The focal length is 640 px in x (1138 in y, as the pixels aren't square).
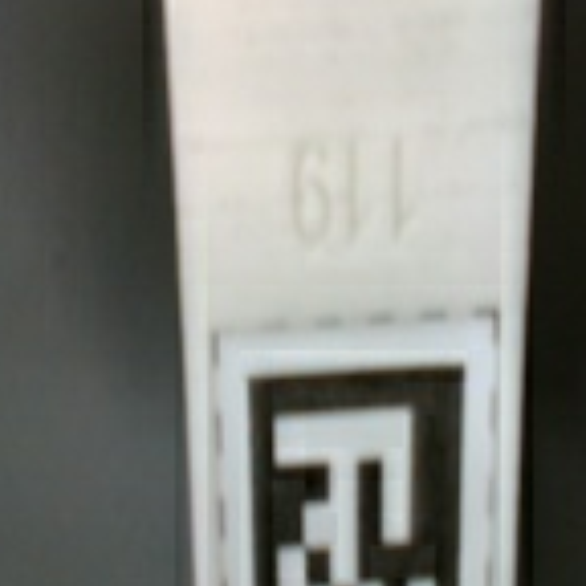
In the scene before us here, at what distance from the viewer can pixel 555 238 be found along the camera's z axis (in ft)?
0.343

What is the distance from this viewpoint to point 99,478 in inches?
4.79

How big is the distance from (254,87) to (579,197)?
0.066 m

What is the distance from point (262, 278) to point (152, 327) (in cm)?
5.9

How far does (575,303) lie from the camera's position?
0.105 m

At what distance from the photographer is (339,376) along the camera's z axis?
0.062 m

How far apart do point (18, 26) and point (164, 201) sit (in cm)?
3.0

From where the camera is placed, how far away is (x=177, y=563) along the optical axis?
0.122 m

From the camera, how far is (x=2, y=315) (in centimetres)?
12.0

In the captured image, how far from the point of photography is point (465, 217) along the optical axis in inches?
2.36

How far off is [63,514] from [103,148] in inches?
1.61

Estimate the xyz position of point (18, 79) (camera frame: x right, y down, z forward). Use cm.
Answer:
(-4.7, -2.1, 11.4)

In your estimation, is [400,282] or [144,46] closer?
[400,282]

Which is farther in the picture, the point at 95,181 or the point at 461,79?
the point at 95,181

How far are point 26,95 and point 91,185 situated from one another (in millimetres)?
14

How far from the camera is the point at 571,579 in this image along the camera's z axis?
11.2cm

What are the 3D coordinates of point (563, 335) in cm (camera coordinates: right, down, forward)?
(4.5, 0.4, 10.6)

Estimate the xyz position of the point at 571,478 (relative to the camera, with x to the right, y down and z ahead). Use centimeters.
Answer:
(4.8, 1.8, 10.9)

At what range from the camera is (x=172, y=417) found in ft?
0.387

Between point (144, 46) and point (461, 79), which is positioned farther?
point (144, 46)
